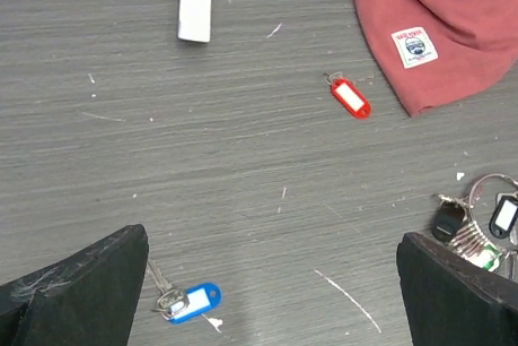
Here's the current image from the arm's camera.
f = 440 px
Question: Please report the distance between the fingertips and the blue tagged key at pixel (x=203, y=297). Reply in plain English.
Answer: Distance from the claw tips to the blue tagged key at pixel (x=203, y=297) is estimated at 232 mm.

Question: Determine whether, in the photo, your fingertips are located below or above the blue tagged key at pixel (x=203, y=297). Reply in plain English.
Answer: In the photo, the fingertips are above the blue tagged key at pixel (x=203, y=297).

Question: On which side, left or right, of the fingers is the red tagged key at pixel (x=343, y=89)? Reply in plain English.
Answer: Relative to the end effector, the red tagged key at pixel (x=343, y=89) falls on the right.

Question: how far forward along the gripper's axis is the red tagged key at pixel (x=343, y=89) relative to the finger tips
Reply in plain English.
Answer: Along the gripper's pointing direction, the red tagged key at pixel (x=343, y=89) lies ahead of the fingertips by 277 mm.

